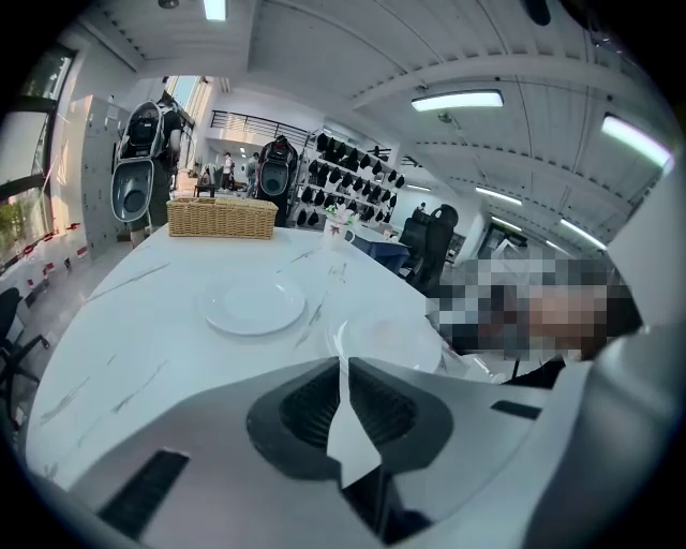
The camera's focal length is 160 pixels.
The distance between the camera and pixel (x=264, y=149) comes out to 1.026 meters.
The z-distance from the camera to pixel (x=332, y=285) is 0.338 meters.
Of pixel (x=267, y=228) and pixel (x=421, y=233), the one sitting further away is pixel (x=421, y=233).
From the viewpoint of this photo, pixel (x=379, y=164) is 2.717 meters away.
From the viewpoint of this photo, pixel (x=295, y=328) is 0.208 meters away.
Pixel (x=302, y=328) is at a depth of 0.212 meters.
